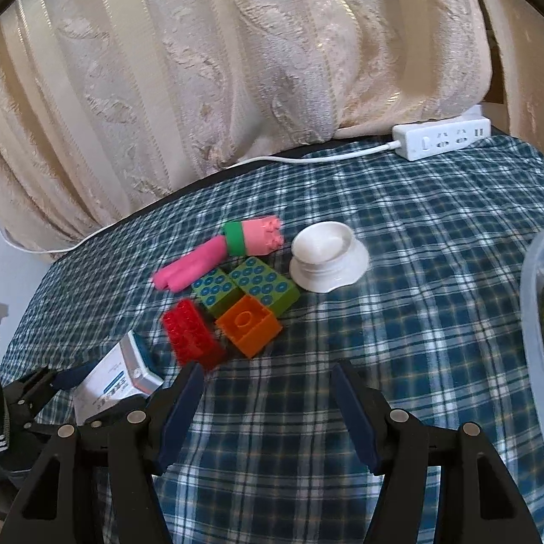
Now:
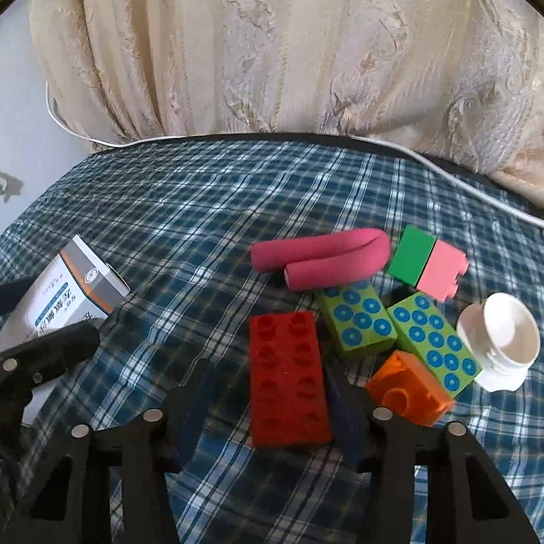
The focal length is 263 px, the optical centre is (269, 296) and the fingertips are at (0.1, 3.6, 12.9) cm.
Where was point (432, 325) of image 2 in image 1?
[255, 272]
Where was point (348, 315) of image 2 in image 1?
[207, 291]
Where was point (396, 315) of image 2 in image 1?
[233, 277]
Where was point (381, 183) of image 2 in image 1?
[243, 196]
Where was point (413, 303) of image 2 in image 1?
[245, 265]
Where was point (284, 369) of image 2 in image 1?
[184, 333]
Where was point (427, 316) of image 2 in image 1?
[253, 269]
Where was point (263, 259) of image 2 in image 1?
[159, 283]
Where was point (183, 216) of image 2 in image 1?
[125, 281]
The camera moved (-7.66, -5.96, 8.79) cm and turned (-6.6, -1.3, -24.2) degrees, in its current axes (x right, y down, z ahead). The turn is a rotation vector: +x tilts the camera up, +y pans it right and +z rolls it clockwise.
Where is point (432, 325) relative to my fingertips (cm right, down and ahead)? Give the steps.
In image 1: (255, 272)
Lens distortion: too large to triangulate
Estimated depth: about 11.8 cm
Right of the camera: about 8.5 cm
Down from the camera: about 1.5 cm
Offset = (right, down, depth) - fingertips = (8.5, 1.5, 11.8) - (0.1, 3.6, 12.9) = (8.4, -2.1, -1.1) cm
Between the fingers? no
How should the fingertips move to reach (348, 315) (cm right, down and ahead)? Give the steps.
In image 1: (207, 291)
Lens distortion: small
Corrected for the turn = (207, 291) rotated by (6.6, 1.3, 24.2) degrees = (226, 237)
Disparity in x = 226 - 348 = -122 px
Pixels from centre = 226 - 269 = -43 px
Depth = (focal length * move right - pixels from centre * move ahead) / disparity = (263 * (-7.66) - (-43) * 8.79) / (-122) = (-2014.58 - (-377.97)) / (-122) = -1636.61 / (-122) = 13.4 cm
Right of the camera = (x - centre x) * depth / focal length = (348 - 269) * 13.4 / 263 = 4.0 cm
Down from the camera = (y - centre y) * depth / focal length = (315 - 296) * 13.4 / 263 = 1.0 cm
Offset = (right, down, depth) - fingertips = (4.0, 1.0, 13.4) - (0.1, 3.6, 12.9) = (3.9, -2.6, 0.5) cm
Between the fingers? no
